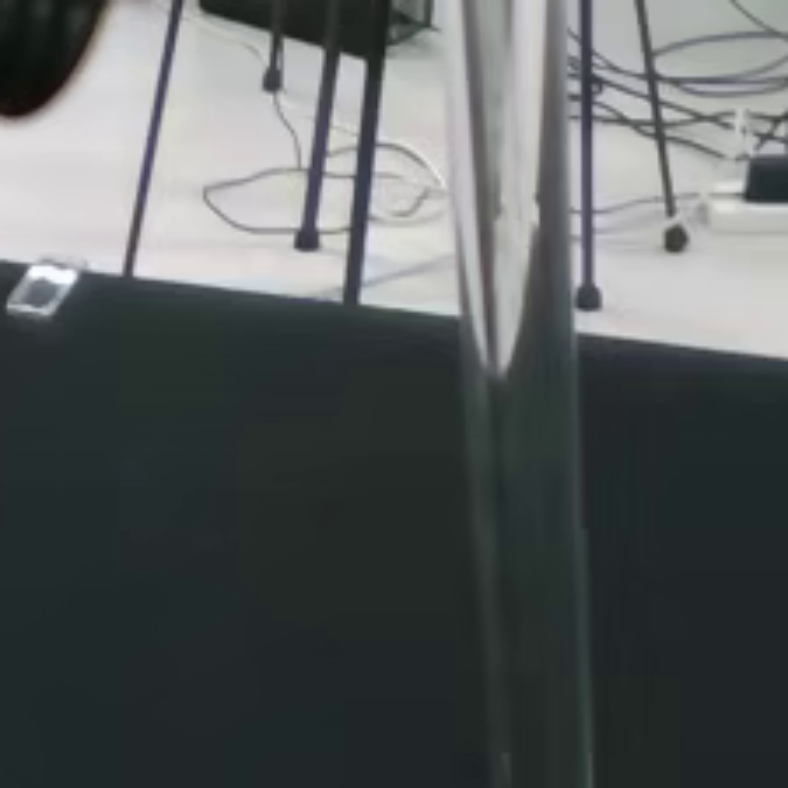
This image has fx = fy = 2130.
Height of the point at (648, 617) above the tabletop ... 0.0 centimetres
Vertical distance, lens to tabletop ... 37.2 centimetres
